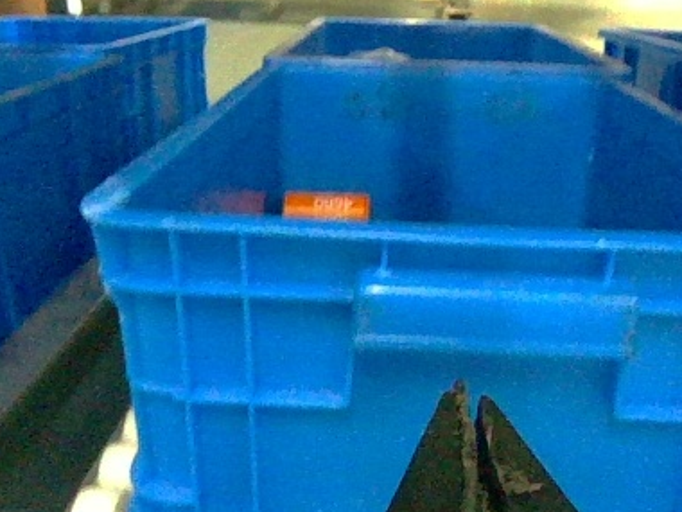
Query: From the camera's point of view, is the point at [216, 335] or the point at [537, 105] farther away?
Result: the point at [537, 105]
Query: Checking: how far is the orange cap at [327, 205] from my camera right now, in cm?
Result: about 61.6 centimeters
Query: How do the point at [174, 369] and the point at [108, 144] compare, which is closer to the camera?
Result: the point at [174, 369]
Query: Which lies at a shorter distance from the camera: the point at [431, 153] or the point at [148, 306]?
Result: the point at [148, 306]
Query: How far does the point at [419, 155] lie from the point of view of this shot, in cm?
Result: about 66.0 centimeters
Query: Please give distance of the point at [537, 105] from the point at [431, 153]. Measure in cm.
Result: about 10.4 centimeters
Query: What is the distance between the point at [216, 335] and the orange cap at [327, 205], measured point to point, in cm?
Result: about 33.9 centimeters
